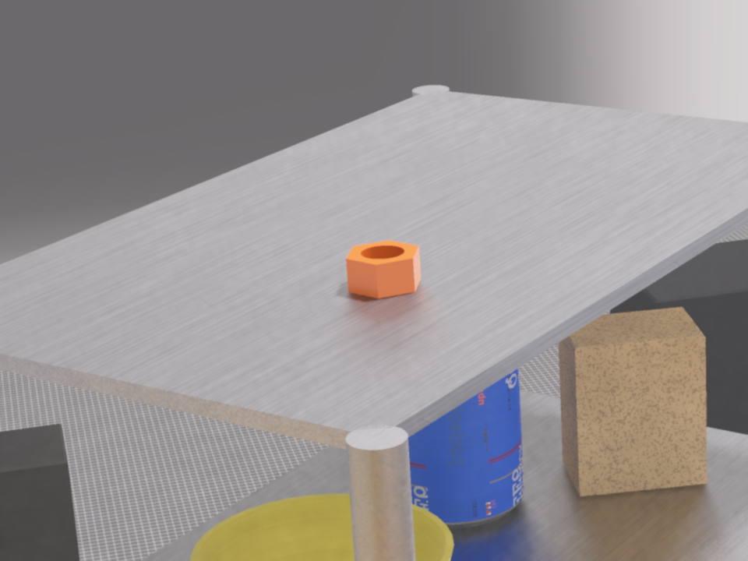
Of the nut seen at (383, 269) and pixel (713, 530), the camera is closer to the nut seen at (383, 269).
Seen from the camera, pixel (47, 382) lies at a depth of 492.6 cm.
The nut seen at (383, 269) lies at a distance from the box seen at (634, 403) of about 23.5 cm.
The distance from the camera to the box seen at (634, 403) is 95.2 cm.
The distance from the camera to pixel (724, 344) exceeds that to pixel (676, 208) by 262.1 cm.
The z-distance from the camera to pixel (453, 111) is 102.4 cm.
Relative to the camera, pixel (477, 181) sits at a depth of 90.2 cm.
